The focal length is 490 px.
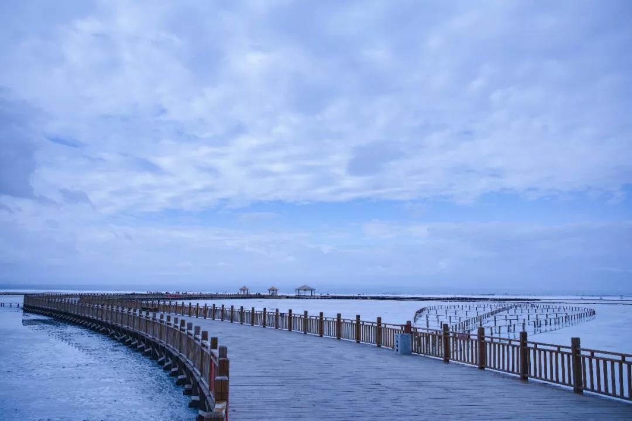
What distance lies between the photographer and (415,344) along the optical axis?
64.9ft

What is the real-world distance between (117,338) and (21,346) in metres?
6.89

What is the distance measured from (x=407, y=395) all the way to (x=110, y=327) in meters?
36.7

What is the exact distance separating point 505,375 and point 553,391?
2.40 m

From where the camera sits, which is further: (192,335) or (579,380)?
(192,335)

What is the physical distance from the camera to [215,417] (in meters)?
6.22

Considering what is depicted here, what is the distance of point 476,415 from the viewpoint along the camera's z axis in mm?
10250

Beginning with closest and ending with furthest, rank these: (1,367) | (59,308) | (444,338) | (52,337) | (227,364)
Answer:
(227,364), (444,338), (1,367), (52,337), (59,308)

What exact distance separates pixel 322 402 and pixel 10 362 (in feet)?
83.7

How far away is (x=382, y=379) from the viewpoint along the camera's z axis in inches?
558

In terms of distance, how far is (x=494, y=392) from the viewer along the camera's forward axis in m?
12.7

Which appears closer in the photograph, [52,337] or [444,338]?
[444,338]

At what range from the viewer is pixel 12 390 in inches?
847

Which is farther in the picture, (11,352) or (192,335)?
(11,352)

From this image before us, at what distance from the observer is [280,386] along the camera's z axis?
13.0m

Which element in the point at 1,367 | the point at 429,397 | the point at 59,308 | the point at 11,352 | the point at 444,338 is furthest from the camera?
the point at 59,308

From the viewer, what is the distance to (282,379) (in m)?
13.9

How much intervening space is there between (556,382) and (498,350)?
7.23ft

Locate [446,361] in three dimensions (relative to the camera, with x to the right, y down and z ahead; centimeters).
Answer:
(473, 548, 1777)

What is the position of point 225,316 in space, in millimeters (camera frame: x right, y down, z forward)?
(-7467, 8772, 40531)

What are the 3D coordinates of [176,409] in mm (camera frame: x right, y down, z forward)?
(-5101, 7261, 17938)

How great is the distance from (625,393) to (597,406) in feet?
55.7

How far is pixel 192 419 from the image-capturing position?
646 inches
